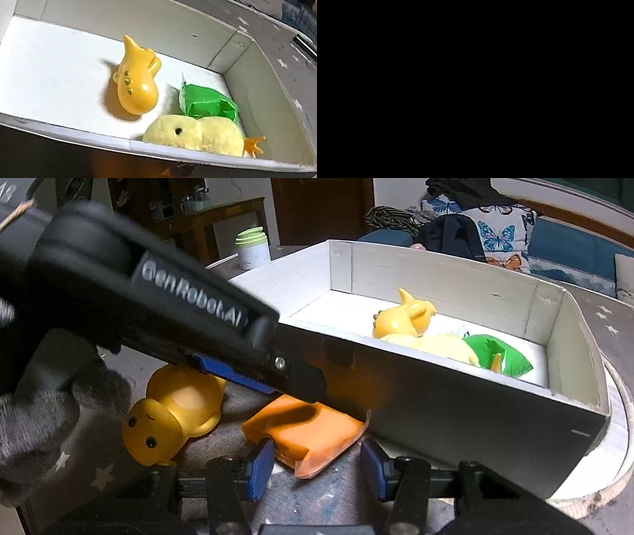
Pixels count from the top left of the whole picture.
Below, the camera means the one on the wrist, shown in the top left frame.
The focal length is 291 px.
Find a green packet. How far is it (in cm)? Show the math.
Position in the image: (207, 104)
Edge pixels: (179, 95), (238, 112)
Size in pixels = sqrt((238 - 179)^2 + (112 - 95)^2) = 61 px
Physical size: about 5.9 cm
Distance = focal length * physical size / size in pixels = 291 * 5.9 / 61 = 28.1 cm
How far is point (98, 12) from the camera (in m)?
0.288
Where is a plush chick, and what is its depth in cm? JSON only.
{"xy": [196, 136], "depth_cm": 19.9}
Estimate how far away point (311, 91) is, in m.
0.488
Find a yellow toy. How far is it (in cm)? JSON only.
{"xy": [134, 85], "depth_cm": 23.1}
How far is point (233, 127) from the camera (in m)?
0.210
